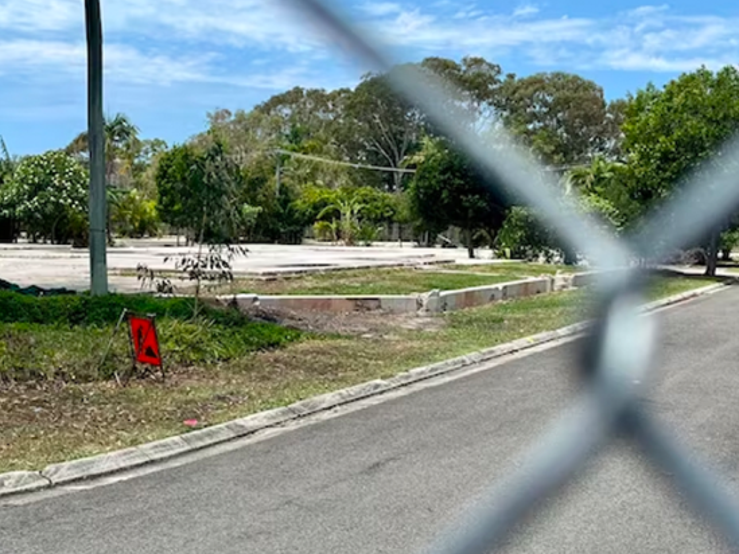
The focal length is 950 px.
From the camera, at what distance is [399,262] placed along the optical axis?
27175mm

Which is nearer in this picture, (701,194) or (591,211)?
(701,194)

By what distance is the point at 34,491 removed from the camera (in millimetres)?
4825

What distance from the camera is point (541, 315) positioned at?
14453 millimetres

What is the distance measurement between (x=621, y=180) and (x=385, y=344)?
27.0ft

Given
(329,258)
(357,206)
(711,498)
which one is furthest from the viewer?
(357,206)

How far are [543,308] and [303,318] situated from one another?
4.88m

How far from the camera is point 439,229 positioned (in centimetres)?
3979

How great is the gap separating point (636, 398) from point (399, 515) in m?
2.29

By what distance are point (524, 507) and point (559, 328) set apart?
8.30 meters

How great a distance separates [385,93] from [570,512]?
11.0ft

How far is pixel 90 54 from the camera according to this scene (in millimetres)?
9431

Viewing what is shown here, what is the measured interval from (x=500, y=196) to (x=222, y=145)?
667 cm

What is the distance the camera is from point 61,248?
37.4 meters

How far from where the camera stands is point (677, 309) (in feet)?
55.9

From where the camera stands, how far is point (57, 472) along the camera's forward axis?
5083 millimetres

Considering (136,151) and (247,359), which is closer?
(247,359)

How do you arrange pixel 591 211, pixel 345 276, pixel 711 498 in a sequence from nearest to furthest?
1. pixel 591 211
2. pixel 711 498
3. pixel 345 276

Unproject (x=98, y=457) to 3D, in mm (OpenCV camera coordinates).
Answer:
(-1538, 1030, 5387)

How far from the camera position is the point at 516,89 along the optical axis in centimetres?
181

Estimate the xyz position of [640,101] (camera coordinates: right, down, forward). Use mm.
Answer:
(1294, -840, 4535)

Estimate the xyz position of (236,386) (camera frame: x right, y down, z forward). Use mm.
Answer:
(-1091, 899, 7761)
